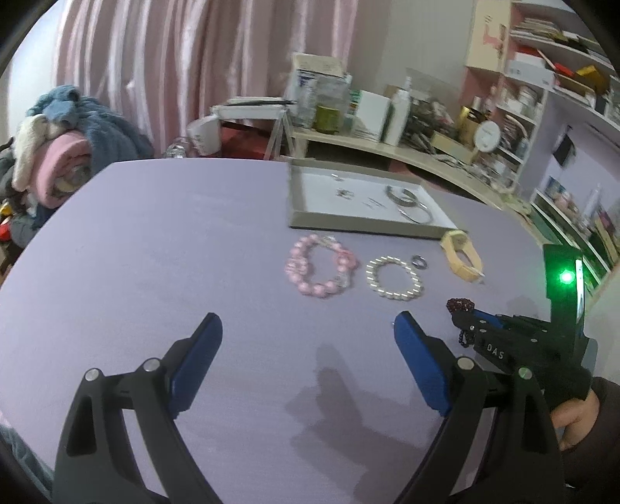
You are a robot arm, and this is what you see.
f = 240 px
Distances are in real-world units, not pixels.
Distance (the point at (365, 271), the point at (305, 338)): 11 centimeters
extra depth of the point at (365, 271) over the point at (155, 301): 7 centimeters
depth at the point at (124, 295): 19 centimeters
the point at (322, 297) distance to camera: 23 centimeters
range delta the point at (410, 141) minus the point at (359, 361): 72 centimeters
